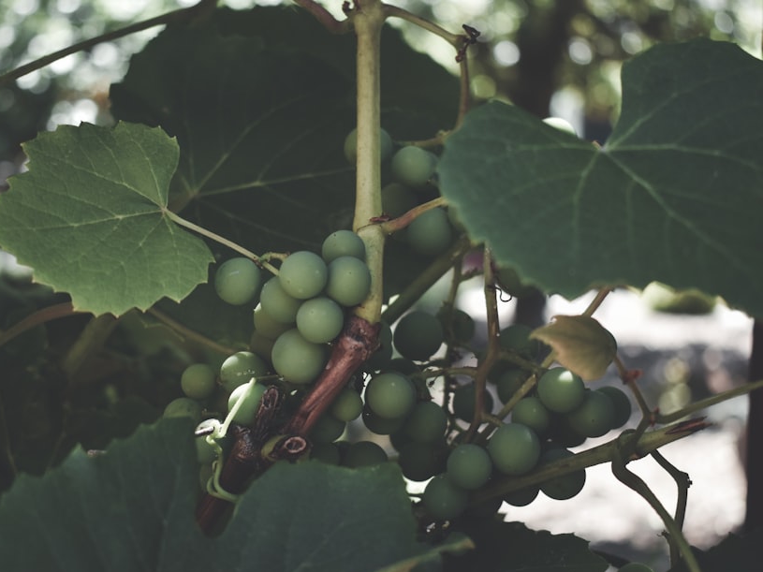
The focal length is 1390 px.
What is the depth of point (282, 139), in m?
0.46
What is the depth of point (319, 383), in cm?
34.2
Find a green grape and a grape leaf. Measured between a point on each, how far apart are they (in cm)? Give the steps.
Green grape: pixel (298, 358), depth ≈ 34.3 cm
Grape leaf: pixel (99, 218), depth ≈ 37.1 cm
Gap in the image plane ≈ 6.4 cm
Depth gap = 37.1 − 34.3 = 2.8 cm
Total distance = √(gap in the image plane² + depth gap²) = √(6.4² + 2.8²) = 7.0 cm
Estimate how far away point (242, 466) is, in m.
0.34
